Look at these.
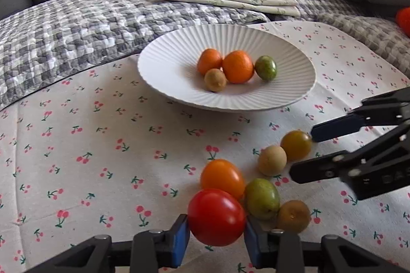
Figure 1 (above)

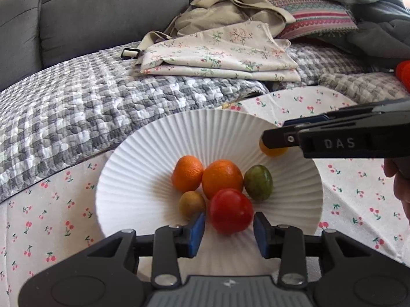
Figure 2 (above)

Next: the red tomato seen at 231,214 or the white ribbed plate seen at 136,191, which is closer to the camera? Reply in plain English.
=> Looking at the red tomato seen at 231,214 and the white ribbed plate seen at 136,191, the camera sits closer to the red tomato.
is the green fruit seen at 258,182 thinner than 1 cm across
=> Nope
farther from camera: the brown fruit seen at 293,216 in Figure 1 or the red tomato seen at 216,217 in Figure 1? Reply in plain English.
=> Between the brown fruit seen at 293,216 in Figure 1 and the red tomato seen at 216,217 in Figure 1, the one lying at greater depth is the brown fruit.
